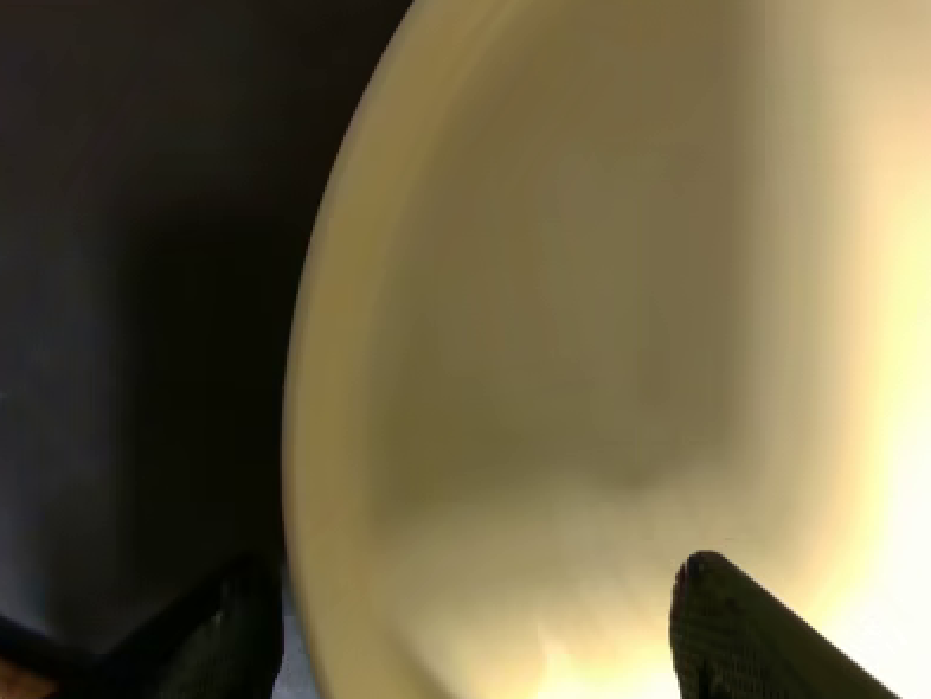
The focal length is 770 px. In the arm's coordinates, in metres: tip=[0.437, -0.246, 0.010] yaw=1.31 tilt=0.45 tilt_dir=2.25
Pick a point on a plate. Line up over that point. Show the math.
Plate: pixel (773, 252)
Where the gripper would land: (444, 567)
Gap right in the picture ≈ 0.047 m
Gap up in the picture ≈ 0.044 m
Picture right, in the arm's axes = (cos(yaw), sin(yaw)) = (cos(1.31), sin(1.31)) = (0.258, 0.966)
Picture up, in the arm's axes = (-sin(yaw), cos(yaw)) = (-0.966, 0.258)
Move = gap right × picture right + gap up × picture up = 0.047 × (0.258, 0.966) + 0.044 × (-0.966, 0.258) = (-0.030, 0.057) m
New position = tip + move = (0.437, -0.246) + (-0.030, 0.057) = (0.407, -0.189) m
Distance to move = √((-0.030)² + 0.057²) = 0.064 m
Lined up already (within 0.02 m)? 0.064 ≥ 0.02, so no
